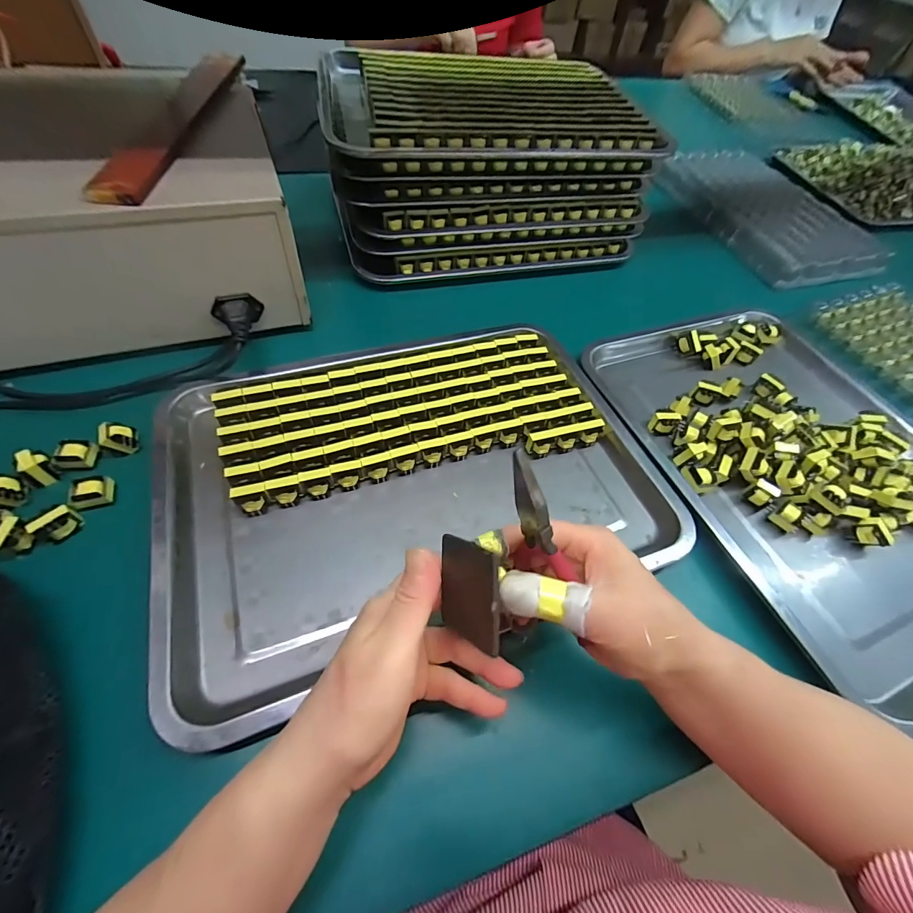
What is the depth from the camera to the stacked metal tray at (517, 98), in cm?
49.9
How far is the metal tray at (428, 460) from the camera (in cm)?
34.9
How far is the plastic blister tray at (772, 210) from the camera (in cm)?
67.1
